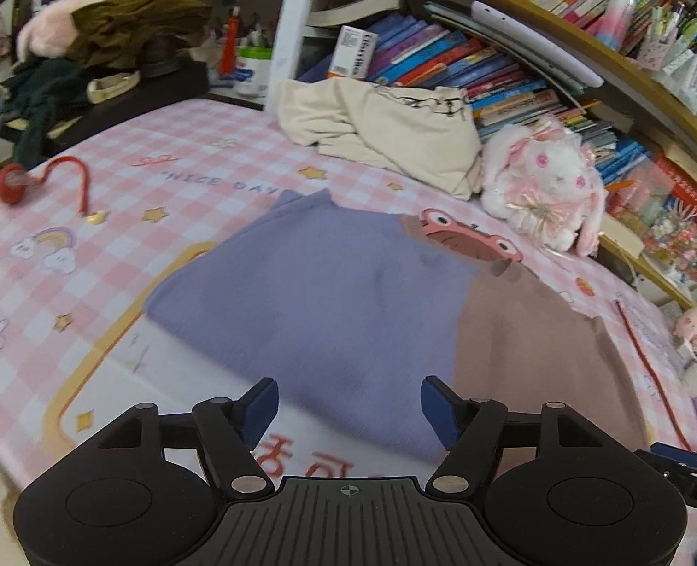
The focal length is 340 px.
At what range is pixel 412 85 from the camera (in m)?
0.510

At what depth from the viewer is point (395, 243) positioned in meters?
0.316

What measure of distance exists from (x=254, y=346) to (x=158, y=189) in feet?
0.772

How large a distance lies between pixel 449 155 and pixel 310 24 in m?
0.332

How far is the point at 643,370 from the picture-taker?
31.7cm

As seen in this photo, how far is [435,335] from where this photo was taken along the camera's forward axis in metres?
0.260

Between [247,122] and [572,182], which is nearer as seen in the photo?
[572,182]

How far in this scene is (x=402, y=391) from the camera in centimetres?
21.8

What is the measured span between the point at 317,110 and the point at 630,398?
0.551 m

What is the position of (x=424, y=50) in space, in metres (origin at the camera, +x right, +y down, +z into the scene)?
(0.128, -0.399, 0.480)

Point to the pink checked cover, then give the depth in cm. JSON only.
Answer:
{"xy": [133, 200], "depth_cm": 30.5}

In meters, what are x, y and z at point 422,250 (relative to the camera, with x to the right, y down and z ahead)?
(0.071, -0.032, 0.324)

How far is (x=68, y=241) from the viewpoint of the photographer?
0.243 meters

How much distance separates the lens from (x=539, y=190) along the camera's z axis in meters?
0.412

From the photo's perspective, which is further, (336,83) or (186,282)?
(336,83)

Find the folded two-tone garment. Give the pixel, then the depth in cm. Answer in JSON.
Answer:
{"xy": [331, 301], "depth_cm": 25.3}

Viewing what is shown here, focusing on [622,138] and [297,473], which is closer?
[297,473]

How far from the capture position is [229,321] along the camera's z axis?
221 millimetres
